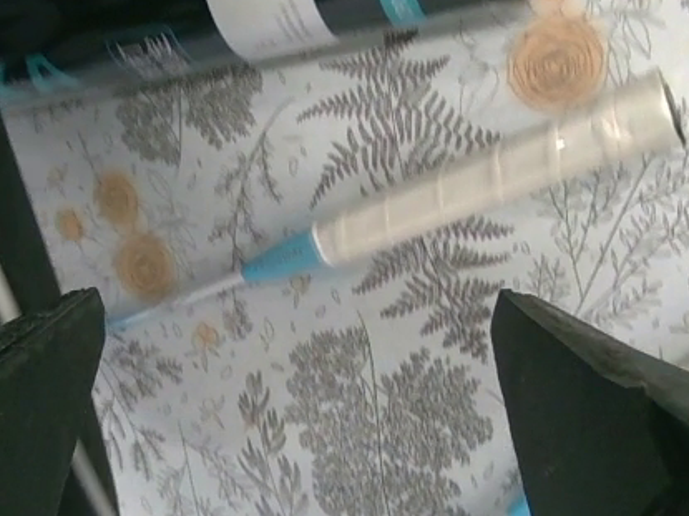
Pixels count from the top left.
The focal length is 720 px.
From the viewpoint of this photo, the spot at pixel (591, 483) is 10.4 cm away.
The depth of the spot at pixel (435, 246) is 33.6 cm.
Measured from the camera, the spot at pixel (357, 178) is 34.1 cm away.
